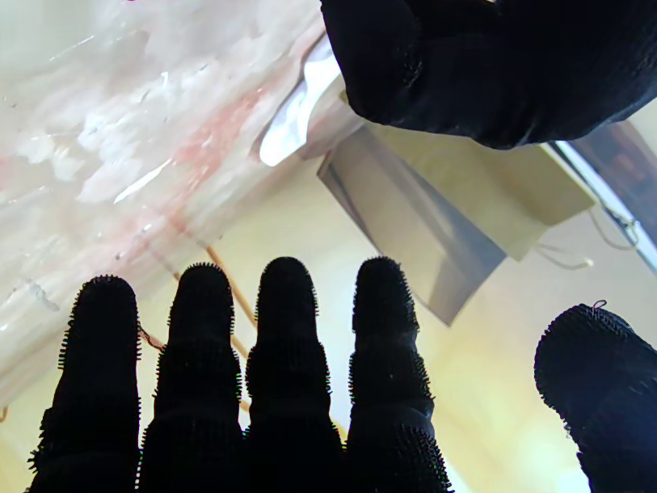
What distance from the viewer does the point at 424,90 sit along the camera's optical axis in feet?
0.38

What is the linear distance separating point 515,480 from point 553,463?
0.328ft

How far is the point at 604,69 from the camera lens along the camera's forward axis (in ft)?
0.36

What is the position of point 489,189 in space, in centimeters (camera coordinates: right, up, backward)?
(17.4, 6.2, -49.7)

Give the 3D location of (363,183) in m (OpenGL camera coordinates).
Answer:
(0.062, 0.115, -0.823)

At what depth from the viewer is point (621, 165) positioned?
1.46 meters

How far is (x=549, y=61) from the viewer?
0.12m

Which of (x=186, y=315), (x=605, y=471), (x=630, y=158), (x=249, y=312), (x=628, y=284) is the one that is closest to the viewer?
(x=605, y=471)

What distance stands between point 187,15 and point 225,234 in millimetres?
532

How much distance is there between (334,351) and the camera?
2.401 feet

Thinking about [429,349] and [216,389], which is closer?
[216,389]

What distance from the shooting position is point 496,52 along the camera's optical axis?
11.9 cm

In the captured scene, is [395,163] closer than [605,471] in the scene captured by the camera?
No

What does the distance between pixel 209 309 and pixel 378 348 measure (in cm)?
4.3

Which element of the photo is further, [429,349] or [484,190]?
[429,349]

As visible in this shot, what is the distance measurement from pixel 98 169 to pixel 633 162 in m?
1.70

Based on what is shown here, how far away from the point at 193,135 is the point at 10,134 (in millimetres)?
133

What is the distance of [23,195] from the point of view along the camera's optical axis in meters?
0.18

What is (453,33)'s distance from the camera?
120 mm

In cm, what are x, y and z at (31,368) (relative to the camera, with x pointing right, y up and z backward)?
(-30.7, -12.6, -43.4)

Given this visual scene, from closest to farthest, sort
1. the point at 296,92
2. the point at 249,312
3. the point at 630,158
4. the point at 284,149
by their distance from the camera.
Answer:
the point at 296,92 < the point at 284,149 < the point at 249,312 < the point at 630,158

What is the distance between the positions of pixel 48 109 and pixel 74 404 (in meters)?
0.12

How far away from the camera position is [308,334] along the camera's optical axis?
115 mm
